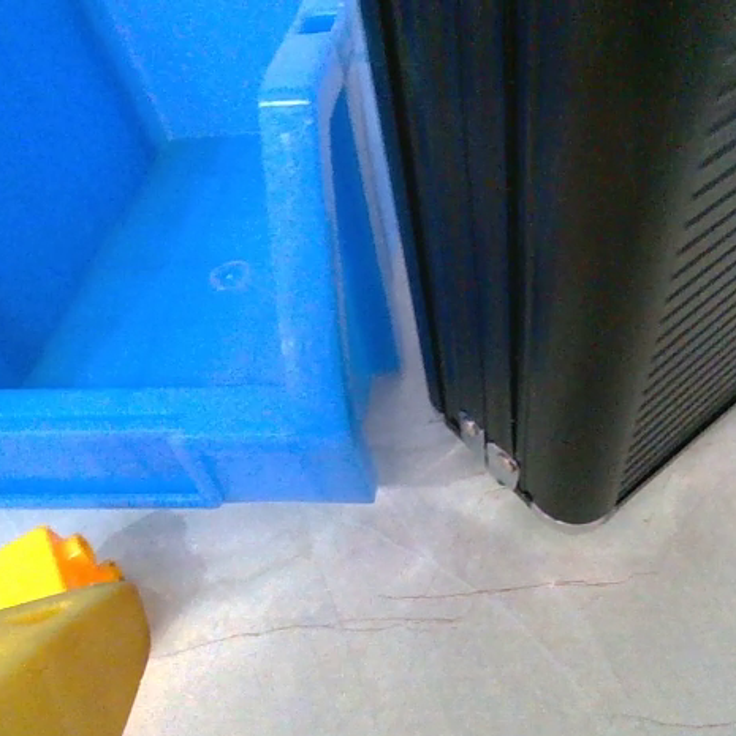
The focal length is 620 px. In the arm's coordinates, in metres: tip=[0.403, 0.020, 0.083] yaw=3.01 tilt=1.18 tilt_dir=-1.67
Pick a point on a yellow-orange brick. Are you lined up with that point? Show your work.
Yellow-orange brick: pixel (22, 567)
Spot straight below the gripper: (474, 725)
Offset right in the picture ≈ -0.106 m
Offset up in the picture ≈ 0.028 m
Picture right, in the arm's axes = (cos(yaw), sin(yaw)) = (cos(3.01), sin(3.01)) = (-0.991, 0.131)
Picture up, in the arm's axes = (-sin(yaw), cos(yaw)) = (-0.131, -0.991)
Move = offset right × picture right + offset up × picture up = -0.106 × (-0.991, 0.131) + 0.028 × (-0.131, -0.991) = (0.101, -0.042) m
New position = tip + move = (0.403, 0.020) + (0.101, -0.042) = (0.504, -0.022) m
Length of the move = √(0.101² + (-0.042)²) = 0.109 m
Lined up (within 0.02 m)? 0.109 ≥ 0.02, so no
